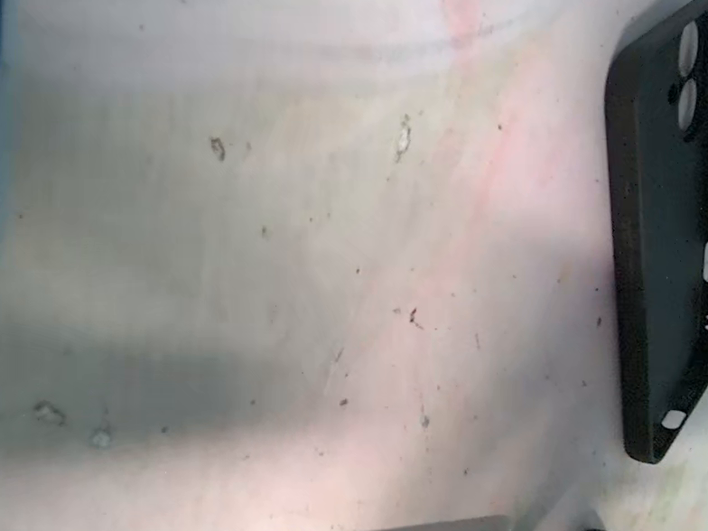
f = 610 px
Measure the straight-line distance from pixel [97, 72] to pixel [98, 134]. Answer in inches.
around 0.3 inches
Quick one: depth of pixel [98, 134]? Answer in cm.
around 8.8 centimetres
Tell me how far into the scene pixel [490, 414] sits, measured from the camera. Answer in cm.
around 17.3 centimetres
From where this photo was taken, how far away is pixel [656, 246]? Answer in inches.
around 9.4 inches
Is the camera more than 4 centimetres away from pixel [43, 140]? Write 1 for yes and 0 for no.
1
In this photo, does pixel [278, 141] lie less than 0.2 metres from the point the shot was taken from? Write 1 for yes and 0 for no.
1
